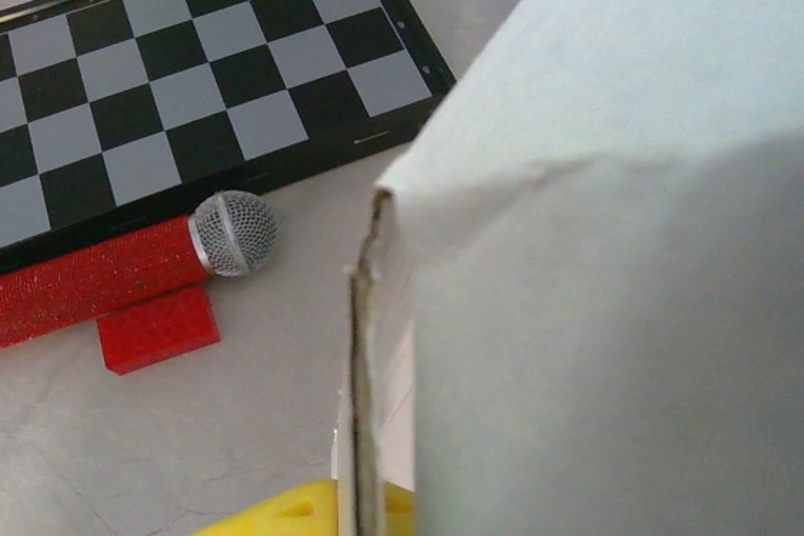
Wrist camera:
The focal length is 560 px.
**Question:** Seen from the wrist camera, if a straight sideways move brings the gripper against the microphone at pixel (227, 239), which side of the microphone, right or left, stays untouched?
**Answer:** Left

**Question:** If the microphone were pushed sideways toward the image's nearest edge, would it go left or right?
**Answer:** Left

